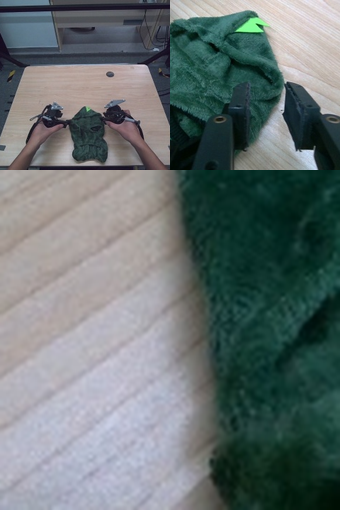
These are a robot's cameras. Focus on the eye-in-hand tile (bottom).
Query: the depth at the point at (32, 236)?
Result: around 154mm
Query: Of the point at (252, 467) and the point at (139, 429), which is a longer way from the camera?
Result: the point at (139, 429)
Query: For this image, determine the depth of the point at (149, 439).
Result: around 138mm
